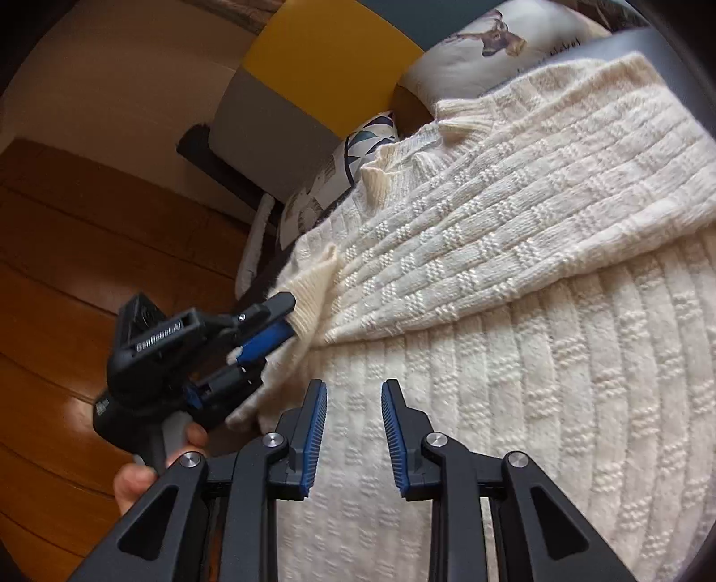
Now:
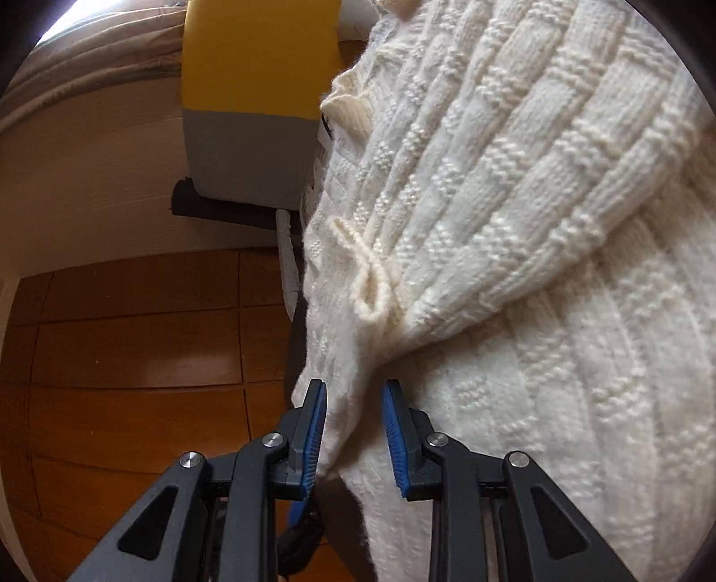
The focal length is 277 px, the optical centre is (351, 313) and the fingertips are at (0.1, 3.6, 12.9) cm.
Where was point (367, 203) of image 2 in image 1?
[358, 249]
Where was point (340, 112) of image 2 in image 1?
[370, 179]
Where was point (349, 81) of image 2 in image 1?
[387, 152]
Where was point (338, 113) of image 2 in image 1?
[368, 179]
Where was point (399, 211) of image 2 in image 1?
[375, 265]
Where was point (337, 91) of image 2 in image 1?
[376, 161]
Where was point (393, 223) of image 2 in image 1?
[369, 269]
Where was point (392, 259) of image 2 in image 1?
[359, 288]
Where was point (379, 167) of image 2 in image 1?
[376, 233]
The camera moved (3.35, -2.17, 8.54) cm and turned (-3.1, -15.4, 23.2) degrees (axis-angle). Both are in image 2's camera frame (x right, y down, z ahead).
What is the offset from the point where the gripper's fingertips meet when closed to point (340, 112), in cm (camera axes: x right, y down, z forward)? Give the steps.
Match in image 1: (370, 179)
Lens distortion: large, but it has little effect on this depth
Without the rotation = (370, 179) rotated by (3.1, 15.4, -23.2) degrees = (385, 144)
Parallax in x = 385 − 340 = 45 px
Pixels from centre = 385 − 351 = 34 px
Depth = (focal length × move right − pixels from centre × move ahead) / parallax = (277 × 3.35 − 34 × 8.54) / 45 = (927.95 − 290.36) / 45 = 637.59 / 45 = 14.2 cm
Right of the camera ≈ -0.7 cm
Down from the camera ≈ -12.8 cm
Offset = (right, down, depth) − fingertips = (-0.7, -12.8, 14.2) − (0.1, 3.6, 12.9) = (-0.8, -16.4, 1.3) cm
Between the fingers? no
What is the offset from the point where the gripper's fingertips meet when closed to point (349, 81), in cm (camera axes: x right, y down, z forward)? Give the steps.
Match in image 1: (387, 152)
Lens distortion: too large to triangulate
Estimated depth ≈ 15.3 cm
Right of the camera ≈ -0.1 cm
Down from the camera ≈ -17.3 cm
Offset = (right, down, depth) − fingertips = (-0.1, -17.3, 15.3) − (0.1, 3.6, 12.9) = (-0.2, -20.9, 2.4) cm
Between the fingers? no
